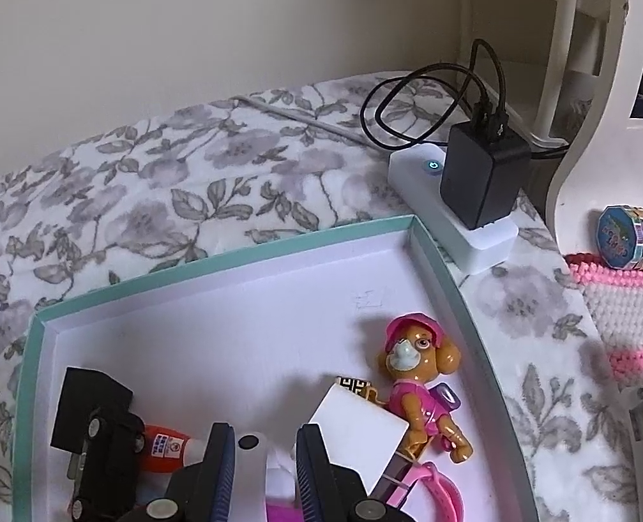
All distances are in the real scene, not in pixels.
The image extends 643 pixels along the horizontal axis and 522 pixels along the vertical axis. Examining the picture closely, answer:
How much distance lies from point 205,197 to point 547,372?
0.30 meters

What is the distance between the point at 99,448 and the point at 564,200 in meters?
0.37

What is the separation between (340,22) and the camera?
0.44 metres

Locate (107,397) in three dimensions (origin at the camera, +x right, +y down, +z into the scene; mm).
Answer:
(-122, 76, 191)

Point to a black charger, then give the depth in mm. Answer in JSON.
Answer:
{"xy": [477, 189], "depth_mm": 230}

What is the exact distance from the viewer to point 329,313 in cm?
25.1

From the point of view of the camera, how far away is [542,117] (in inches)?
13.62

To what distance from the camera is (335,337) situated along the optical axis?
0.24m

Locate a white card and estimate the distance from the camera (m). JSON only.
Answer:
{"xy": [356, 425], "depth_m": 0.165}

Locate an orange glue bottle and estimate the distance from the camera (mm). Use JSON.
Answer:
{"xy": [166, 447], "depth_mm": 180}

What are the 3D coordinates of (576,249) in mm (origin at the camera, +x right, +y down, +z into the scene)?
(224, -21, 294)

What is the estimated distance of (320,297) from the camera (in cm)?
25.9

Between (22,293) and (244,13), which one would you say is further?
(244,13)

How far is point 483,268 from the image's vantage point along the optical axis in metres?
0.27

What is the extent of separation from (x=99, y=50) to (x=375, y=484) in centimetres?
52.8

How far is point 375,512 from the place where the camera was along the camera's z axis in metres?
0.07

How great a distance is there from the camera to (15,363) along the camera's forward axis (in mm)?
241

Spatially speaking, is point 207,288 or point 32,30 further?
point 32,30

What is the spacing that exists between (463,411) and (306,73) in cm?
44.6

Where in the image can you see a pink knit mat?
(631,304)

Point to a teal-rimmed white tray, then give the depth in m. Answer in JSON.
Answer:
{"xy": [243, 334], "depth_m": 0.245}

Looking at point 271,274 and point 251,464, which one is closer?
point 251,464
